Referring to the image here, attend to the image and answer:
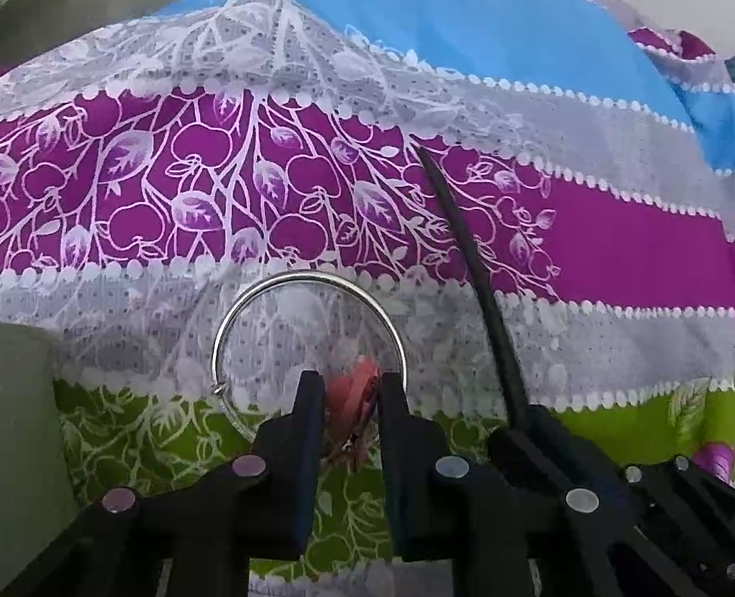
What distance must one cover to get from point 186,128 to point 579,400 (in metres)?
0.20

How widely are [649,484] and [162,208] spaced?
0.590 feet

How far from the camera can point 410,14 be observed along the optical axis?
6.96 inches

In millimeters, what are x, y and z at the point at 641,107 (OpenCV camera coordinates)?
(163, -109, 195)

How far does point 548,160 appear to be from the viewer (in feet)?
0.61

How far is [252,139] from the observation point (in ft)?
0.45

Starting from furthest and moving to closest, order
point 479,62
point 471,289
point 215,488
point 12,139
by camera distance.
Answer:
point 479,62 → point 471,289 → point 12,139 → point 215,488

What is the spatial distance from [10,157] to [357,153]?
13.0cm

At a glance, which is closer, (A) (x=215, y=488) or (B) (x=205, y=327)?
(A) (x=215, y=488)

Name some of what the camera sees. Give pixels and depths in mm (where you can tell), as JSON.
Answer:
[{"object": "striped floral bedsheet", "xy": [601, 238], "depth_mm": 195}, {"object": "silver hoop", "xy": [306, 285]}]

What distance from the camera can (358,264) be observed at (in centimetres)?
15.3

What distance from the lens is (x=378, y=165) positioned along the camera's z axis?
0.16 metres

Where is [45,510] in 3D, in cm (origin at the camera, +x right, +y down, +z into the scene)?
(-9.5, 6.6, 9.0)

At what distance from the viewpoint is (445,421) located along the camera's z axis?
0.517ft

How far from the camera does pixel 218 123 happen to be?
0.441 ft

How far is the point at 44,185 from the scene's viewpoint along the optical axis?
0.11m

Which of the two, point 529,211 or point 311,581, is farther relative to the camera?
point 529,211

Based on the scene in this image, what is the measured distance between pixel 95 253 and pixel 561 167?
0.21 metres
